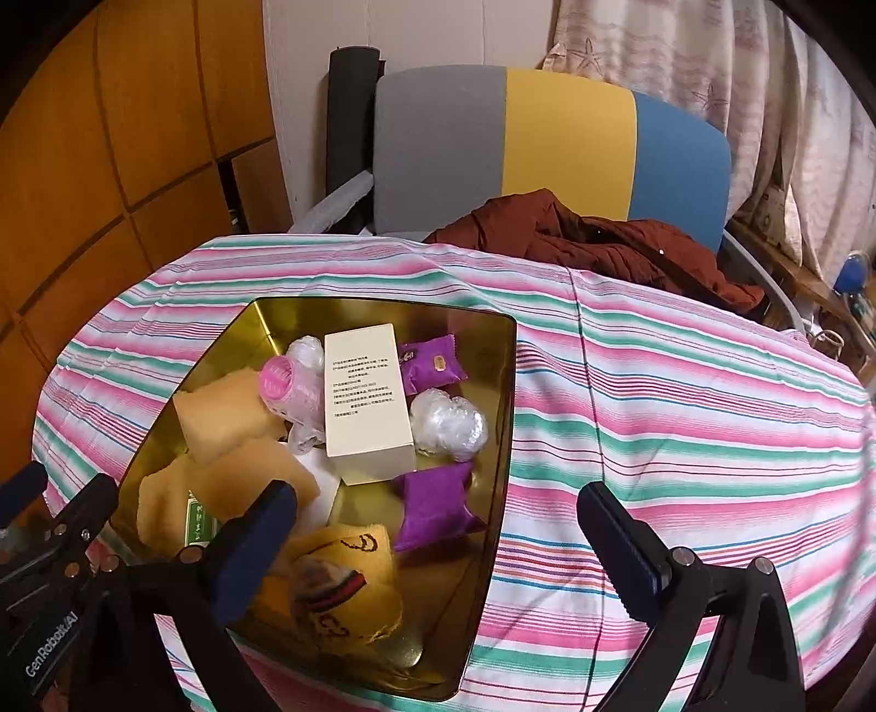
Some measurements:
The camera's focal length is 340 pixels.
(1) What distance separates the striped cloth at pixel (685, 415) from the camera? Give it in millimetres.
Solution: Close to 261 mm.
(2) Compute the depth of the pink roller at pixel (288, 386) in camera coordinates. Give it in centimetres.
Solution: 20.0 cm from the camera.
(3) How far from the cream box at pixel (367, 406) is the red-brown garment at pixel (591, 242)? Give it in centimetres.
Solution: My estimate is 54.5 cm.
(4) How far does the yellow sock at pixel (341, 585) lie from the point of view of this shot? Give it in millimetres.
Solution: That's 135 mm.
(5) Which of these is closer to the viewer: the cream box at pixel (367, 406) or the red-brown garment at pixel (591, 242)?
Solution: The cream box is closer.
